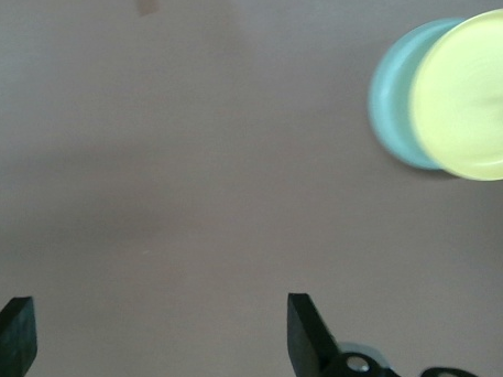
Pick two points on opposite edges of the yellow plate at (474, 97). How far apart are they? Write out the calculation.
Physical size ≈ 15.9 cm
Edge pixels: (474, 17), (474, 179)
Size in pixels = 179 - 17 = 162 px
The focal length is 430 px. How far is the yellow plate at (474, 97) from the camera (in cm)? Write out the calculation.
Distance = focal length * physical size / size in pixels = 430 * 15.9 / 162 = 42.2 cm
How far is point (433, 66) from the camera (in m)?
0.42
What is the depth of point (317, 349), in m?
0.11
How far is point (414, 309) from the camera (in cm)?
56.2
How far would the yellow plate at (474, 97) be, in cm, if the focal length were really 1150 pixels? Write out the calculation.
Distance = focal length * physical size / size in pixels = 1150 * 15.9 / 162 = 112.9 cm
